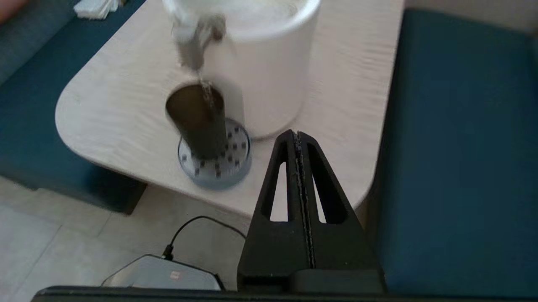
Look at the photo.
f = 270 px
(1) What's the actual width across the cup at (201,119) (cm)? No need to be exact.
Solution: Approx. 7 centimeters.
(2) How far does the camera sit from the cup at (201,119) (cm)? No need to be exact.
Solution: Approx. 38 centimeters.
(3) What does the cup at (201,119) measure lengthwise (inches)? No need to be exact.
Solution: Approx. 4 inches.
